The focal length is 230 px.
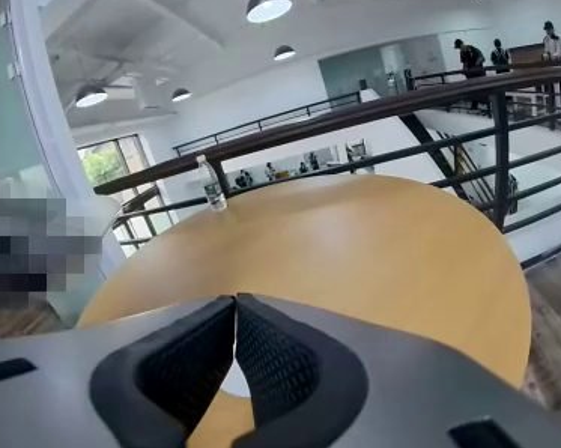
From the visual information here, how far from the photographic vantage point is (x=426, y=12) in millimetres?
4191

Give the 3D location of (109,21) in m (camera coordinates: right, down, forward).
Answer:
(-2.662, -3.176, 2.072)

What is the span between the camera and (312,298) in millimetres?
392

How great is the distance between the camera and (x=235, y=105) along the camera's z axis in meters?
5.621

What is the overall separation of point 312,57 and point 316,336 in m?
6.756

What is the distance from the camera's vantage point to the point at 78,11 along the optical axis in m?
1.500

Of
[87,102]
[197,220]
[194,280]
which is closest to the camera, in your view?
[194,280]

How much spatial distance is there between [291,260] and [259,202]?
0.398m

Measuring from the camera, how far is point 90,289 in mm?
1011

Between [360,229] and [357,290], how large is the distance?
0.187m

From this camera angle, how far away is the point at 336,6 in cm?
423.8

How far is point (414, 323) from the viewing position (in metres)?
0.299

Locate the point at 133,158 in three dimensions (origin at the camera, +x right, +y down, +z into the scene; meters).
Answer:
(-4.071, -1.723, 5.279)

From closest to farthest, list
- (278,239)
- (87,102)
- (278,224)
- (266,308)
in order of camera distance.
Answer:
(266,308) < (278,239) < (278,224) < (87,102)

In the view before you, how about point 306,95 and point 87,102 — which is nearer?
point 87,102

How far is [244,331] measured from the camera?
0.104 metres

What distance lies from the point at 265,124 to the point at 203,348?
638.7cm

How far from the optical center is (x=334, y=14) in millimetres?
4365

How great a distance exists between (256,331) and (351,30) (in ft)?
23.206

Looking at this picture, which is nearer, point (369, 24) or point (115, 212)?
point (115, 212)

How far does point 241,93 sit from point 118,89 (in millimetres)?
3432

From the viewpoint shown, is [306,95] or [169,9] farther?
[306,95]

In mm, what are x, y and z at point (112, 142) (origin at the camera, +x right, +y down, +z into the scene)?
(-4386, -2036, 4663)
